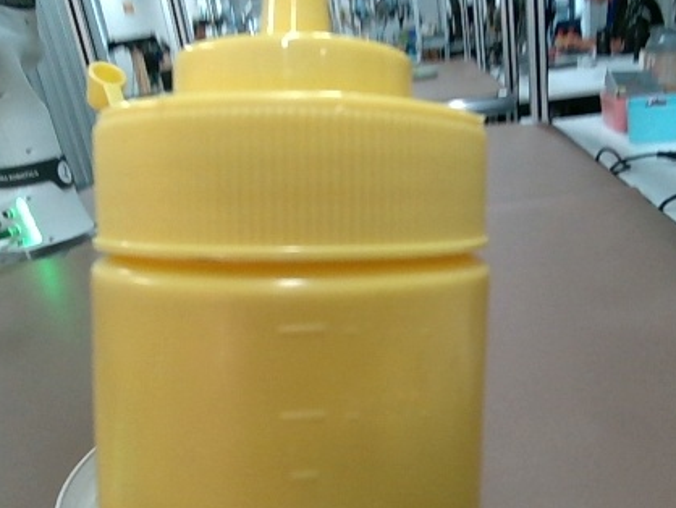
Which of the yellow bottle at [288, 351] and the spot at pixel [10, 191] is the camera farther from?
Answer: the spot at pixel [10, 191]
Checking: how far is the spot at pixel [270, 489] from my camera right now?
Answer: 7.7 centimeters
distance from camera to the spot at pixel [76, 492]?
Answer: 41.4 centimeters
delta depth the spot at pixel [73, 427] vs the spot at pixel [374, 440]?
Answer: 45.2 centimeters
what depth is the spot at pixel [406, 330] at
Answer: 8.0 centimeters
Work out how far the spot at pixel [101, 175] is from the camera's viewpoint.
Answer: 8.8 centimeters
